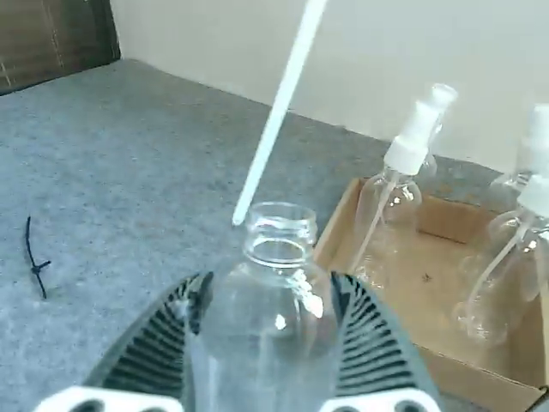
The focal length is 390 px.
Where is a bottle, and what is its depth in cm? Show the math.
Location: (389, 201)
Endpoints: (362, 188), (421, 200)
Apparent span = √((421 − 362)² + (200 − 188)²) = 60 px
Real span ≈ 4.0 cm
Depth = focal length × real span ÷ apparent span = 390 × 4.0 ÷ 60 = 26.0 cm
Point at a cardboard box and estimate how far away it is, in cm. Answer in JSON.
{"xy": [502, 378], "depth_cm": 21.2}
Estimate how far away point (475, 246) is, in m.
0.35
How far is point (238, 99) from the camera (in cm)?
59.0
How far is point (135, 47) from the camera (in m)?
0.68
